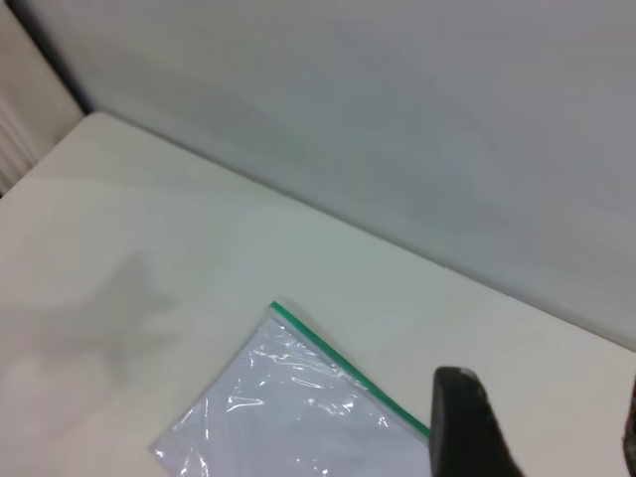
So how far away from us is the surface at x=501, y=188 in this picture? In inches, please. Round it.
around 25 inches
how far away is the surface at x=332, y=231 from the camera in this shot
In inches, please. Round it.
around 35 inches
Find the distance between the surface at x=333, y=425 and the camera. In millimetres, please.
around 730 millimetres
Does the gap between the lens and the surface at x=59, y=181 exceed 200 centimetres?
no
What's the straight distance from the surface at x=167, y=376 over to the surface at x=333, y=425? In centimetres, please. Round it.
around 23 centimetres
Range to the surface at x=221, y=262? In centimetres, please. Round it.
around 89 centimetres
